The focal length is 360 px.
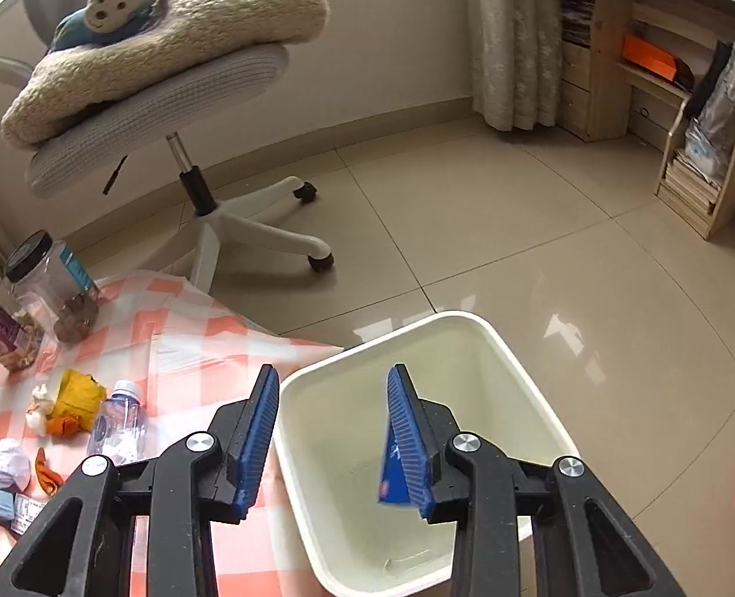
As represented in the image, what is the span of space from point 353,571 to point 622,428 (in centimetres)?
49.8

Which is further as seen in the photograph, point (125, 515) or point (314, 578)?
point (314, 578)

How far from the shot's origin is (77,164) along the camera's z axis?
0.343 meters

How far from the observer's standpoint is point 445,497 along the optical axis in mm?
67

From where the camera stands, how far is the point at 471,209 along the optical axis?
0.886m

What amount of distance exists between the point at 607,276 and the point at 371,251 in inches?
22.09

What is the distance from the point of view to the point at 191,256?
805 mm

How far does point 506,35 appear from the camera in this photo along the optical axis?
822mm

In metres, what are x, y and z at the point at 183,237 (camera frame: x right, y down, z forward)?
(-0.441, -0.147, 0.771)

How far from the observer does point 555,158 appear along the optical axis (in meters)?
1.015

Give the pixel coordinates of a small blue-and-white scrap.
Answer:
(393,469)

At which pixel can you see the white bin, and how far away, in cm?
(503, 356), 31.2 cm

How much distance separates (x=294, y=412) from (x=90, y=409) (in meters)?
0.242

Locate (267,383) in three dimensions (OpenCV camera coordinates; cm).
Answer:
(-3.1, 2.7, 10.8)

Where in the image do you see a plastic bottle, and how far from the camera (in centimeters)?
(120, 425), 26.3 centimeters

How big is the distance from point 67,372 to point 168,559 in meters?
0.482

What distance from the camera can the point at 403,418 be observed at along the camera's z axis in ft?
0.315

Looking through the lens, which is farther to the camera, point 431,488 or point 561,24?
point 561,24

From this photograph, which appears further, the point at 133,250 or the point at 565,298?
the point at 133,250

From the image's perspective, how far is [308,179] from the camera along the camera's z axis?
1.110m
